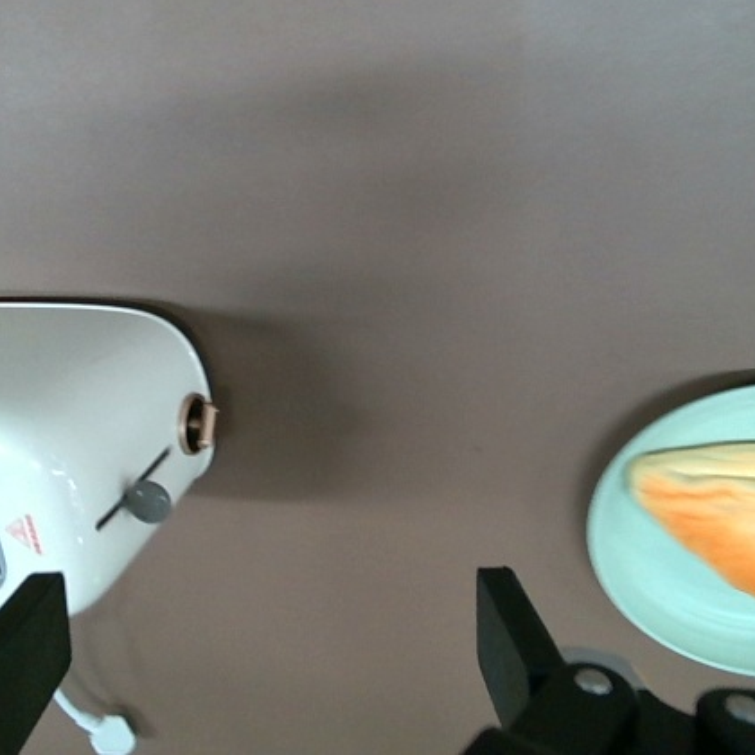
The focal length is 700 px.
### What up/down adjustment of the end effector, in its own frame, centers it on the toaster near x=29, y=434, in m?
down 0.021 metres

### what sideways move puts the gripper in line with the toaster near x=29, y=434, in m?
left 0.131 metres

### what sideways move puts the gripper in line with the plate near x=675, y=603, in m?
right 0.228 metres

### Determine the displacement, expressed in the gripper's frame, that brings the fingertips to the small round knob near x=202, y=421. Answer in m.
left 0.067 metres, down 0.042 metres, forward 0.275 metres

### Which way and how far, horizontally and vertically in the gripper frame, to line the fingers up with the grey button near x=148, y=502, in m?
left 0.082 metres, down 0.064 metres

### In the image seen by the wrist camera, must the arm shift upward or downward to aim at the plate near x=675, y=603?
down

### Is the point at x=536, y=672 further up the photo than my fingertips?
no

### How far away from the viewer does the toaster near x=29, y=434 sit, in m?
0.330 metres

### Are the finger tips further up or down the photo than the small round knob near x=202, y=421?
down

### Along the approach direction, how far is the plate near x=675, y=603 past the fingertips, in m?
0.256 metres

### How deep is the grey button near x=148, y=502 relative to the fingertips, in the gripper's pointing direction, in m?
0.197 metres

